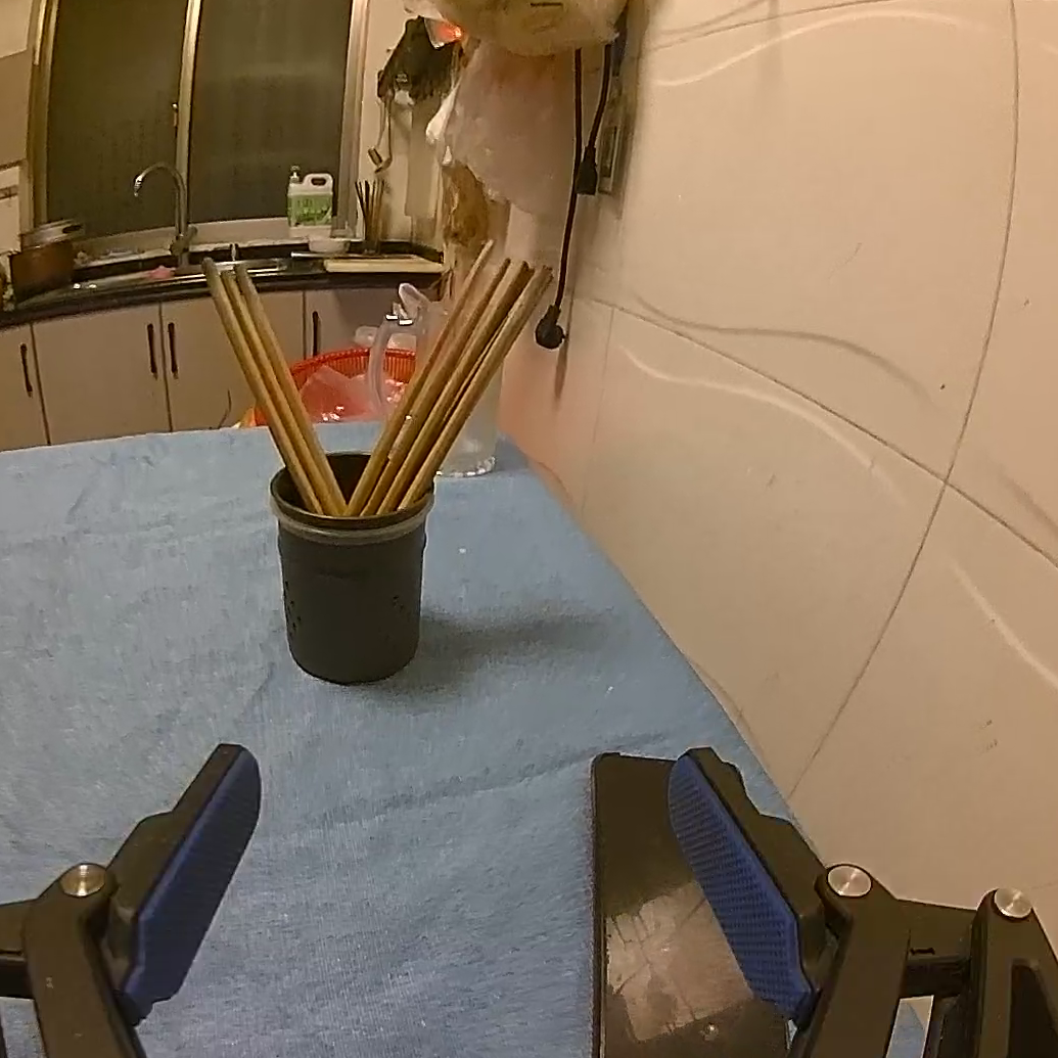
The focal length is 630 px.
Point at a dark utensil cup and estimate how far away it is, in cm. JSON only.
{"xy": [349, 572], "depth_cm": 29.3}
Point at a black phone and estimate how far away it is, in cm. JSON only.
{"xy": [679, 1024], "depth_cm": 17.5}
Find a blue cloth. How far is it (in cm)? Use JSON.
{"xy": [26, 651], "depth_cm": 31.6}
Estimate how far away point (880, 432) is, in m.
0.308
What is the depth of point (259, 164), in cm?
168.3
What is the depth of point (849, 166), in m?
0.275
